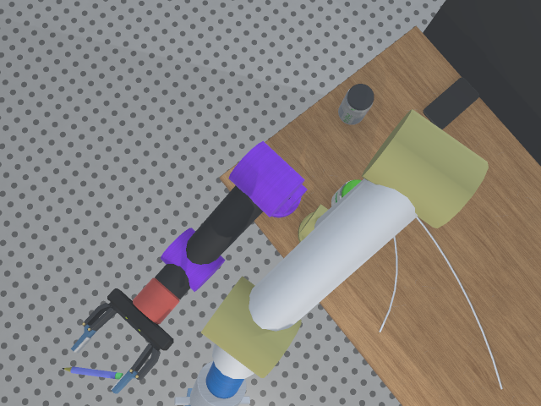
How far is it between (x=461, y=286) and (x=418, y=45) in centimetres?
62.7

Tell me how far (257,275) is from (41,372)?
0.934m

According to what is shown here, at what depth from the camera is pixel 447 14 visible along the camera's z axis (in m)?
1.373

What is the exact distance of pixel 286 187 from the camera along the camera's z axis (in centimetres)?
73.4

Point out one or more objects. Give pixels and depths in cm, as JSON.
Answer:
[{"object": "phone", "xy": [450, 103], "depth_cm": 126.2}]

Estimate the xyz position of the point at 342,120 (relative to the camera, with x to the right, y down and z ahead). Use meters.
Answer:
(0.182, -0.207, 1.238)

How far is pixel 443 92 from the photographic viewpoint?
1.266 metres

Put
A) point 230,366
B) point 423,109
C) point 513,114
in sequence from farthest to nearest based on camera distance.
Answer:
point 513,114
point 423,109
point 230,366

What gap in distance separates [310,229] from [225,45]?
139.9 cm

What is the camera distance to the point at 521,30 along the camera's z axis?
119.5 centimetres

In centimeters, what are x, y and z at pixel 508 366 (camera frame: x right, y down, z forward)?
(56.6, 38.9, 117.3)

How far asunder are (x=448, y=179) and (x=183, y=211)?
1.714 m

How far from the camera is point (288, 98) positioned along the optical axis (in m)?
2.179

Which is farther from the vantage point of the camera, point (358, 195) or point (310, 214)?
point (310, 214)

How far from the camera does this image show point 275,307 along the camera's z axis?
0.539 m

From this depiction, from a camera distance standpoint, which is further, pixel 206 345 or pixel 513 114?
pixel 206 345

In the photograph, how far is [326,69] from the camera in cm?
220.8

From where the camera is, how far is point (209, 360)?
198.9cm
